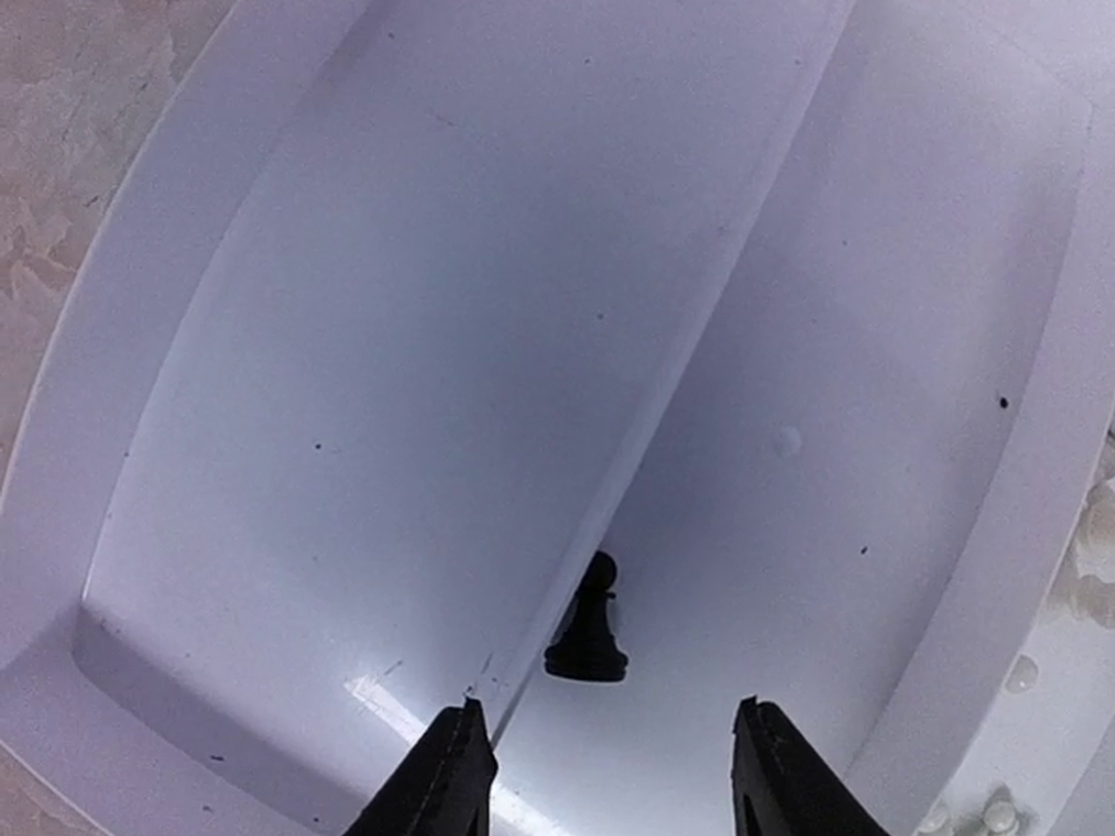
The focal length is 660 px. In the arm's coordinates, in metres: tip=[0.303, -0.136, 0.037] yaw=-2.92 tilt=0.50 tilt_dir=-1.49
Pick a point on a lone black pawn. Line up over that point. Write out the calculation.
Lone black pawn: at (589, 623)
Where the gripper would land: (596, 665)
Error right in the image ≈ -0.001 m
Error up in the image ≈ 0.009 m
Image right, in the arm's axes = (cos(yaw), sin(yaw)) = (cos(-2.92), sin(-2.92)) = (-0.976, -0.220)
Image up, in the arm's axes = (-sin(yaw), cos(yaw)) = (0.220, -0.976)
Move = error right × image right + error up × image up = -0.001 × (-0.976, -0.220) + 0.009 × (0.220, -0.976) = (0.003, -0.009) m
Target = tip + move = (0.303, -0.136) + (0.003, -0.009) = (0.306, -0.145) m
Length of the move = √(0.003² + (-0.009)²) = 0.009 m
Already lined up (within 0.02 m)? 0.009 < 0.02, so yes
